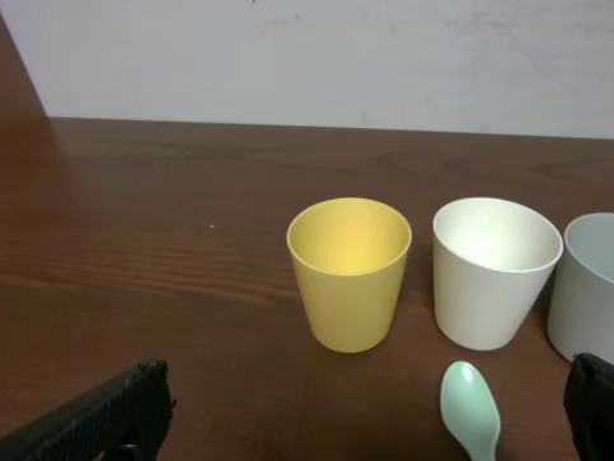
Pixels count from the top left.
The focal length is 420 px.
For alignment with the yellow cup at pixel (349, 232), what lateral step should the arm take, in cm?
Answer:
My estimate is 0.7 cm to the left.
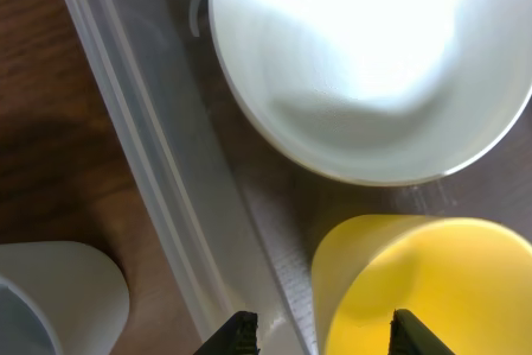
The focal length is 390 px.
For alignment with the white bowl at pixel (380, 69), what lateral step should the arm take, in cm?
Answer:
My estimate is 3.3 cm to the right.
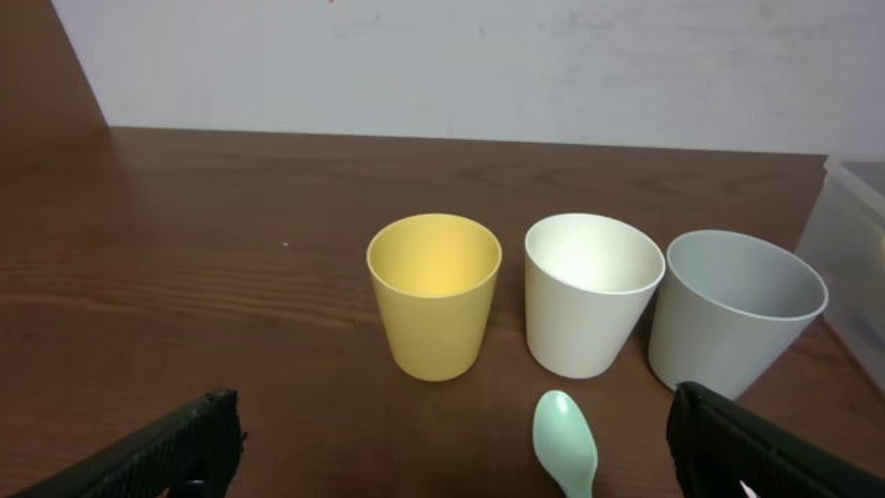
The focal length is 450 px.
For alignment with the teal spoon, what lateral step should the arm take, in cm?
Answer:
My estimate is 6.4 cm to the right.
